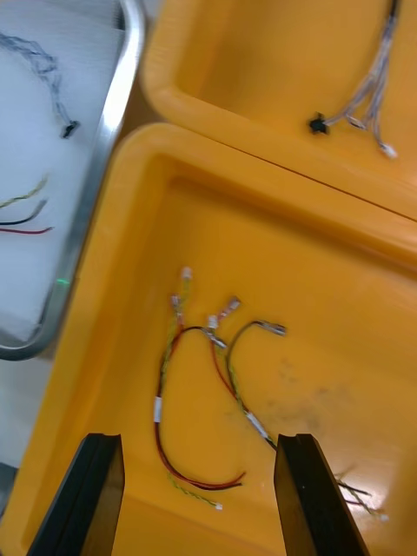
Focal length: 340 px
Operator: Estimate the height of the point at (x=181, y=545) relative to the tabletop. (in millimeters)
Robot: 21
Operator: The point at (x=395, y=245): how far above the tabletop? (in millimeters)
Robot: 62
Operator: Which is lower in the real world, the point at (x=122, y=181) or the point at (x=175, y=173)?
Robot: point at (x=175, y=173)
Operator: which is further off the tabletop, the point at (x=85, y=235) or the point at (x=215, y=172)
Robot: point at (x=215, y=172)
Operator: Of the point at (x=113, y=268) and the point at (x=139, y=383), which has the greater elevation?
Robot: point at (x=113, y=268)
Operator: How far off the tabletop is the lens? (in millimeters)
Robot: 242
